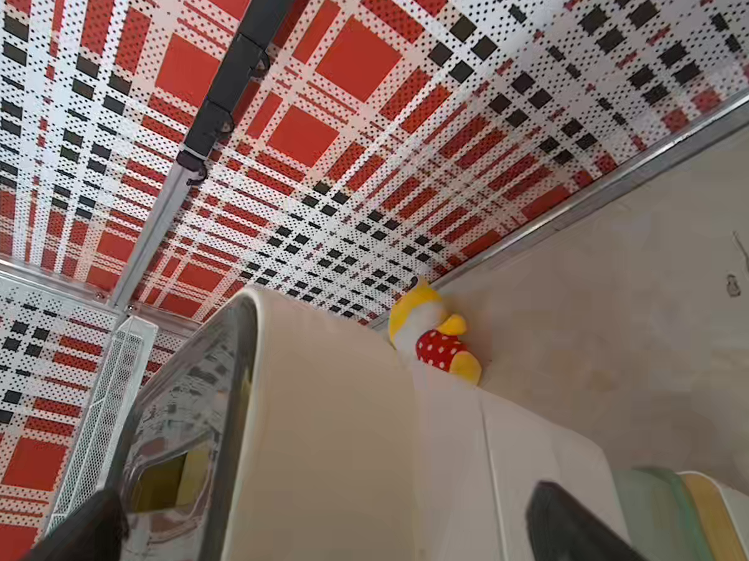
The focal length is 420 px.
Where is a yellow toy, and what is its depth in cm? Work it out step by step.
Position in the image: (422, 328)
Edge pixels: (396, 301), (478, 381)
Size in the image = √((478 - 396)² + (381 - 301)²) = 115 px
Physical size ≈ 16.2 cm
Depth = focal length · physical size / size in the image = 420 · 16.2 / 115 = 59.2 cm
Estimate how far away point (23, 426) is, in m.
0.691
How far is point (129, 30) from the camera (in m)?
0.423
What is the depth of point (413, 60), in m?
0.455
